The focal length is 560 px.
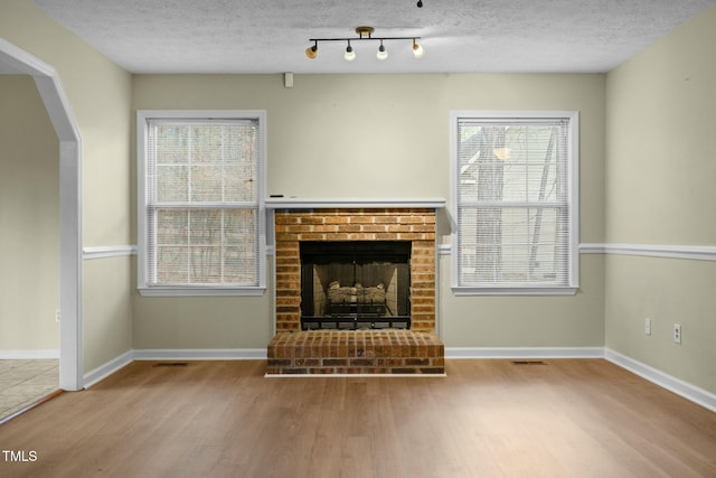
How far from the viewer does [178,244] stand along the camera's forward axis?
16.6ft

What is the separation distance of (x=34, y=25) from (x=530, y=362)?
4458 mm

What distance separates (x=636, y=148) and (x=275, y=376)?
3377 mm

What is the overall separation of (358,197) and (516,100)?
164cm

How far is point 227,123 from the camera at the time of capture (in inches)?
197

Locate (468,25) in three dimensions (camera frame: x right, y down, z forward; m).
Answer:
(0.75, -1.45, 3.81)

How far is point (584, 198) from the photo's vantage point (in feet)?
16.4

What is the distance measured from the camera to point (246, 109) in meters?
4.98

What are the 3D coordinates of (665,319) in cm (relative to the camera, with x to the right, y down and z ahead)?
(224, 59, 410)

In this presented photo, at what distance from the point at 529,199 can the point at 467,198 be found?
0.56 metres

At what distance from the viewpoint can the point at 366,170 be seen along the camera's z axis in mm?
4992

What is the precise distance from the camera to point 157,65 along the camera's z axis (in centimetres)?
473

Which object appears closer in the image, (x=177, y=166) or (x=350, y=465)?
(x=350, y=465)

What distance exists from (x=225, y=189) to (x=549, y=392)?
3.15m

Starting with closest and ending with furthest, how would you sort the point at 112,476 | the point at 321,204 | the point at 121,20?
the point at 112,476 → the point at 121,20 → the point at 321,204

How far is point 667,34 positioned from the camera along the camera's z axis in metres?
3.99

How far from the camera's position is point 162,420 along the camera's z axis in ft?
11.2

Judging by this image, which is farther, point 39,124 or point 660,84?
point 39,124

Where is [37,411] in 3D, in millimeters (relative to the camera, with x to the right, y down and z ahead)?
(-2046, 1100, 3588)

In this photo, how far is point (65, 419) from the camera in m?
3.44

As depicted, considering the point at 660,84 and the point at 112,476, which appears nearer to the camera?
the point at 112,476

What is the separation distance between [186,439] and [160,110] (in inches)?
119

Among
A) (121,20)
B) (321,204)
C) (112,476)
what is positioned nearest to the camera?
(112,476)
